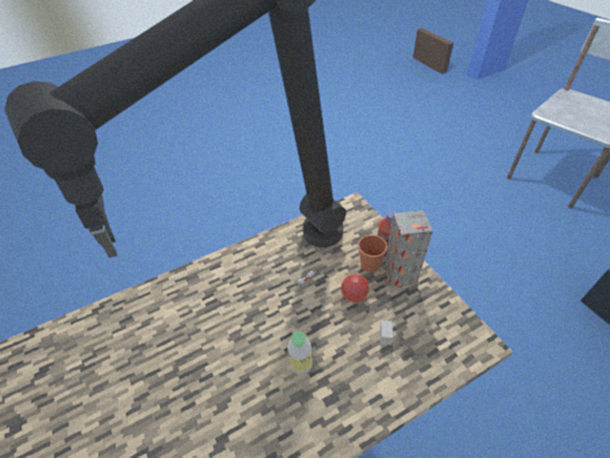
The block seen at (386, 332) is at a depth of 35.9 in.
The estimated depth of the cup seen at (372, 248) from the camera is 42.8 in.
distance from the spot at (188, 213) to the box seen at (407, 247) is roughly 70.0 in
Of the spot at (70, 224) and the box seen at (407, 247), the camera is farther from the spot at (70, 224).
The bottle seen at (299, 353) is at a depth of 32.4 in.
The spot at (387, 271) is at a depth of 41.6 in.
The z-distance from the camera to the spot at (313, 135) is 33.9 in.
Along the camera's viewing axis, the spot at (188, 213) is 94.6 in out.
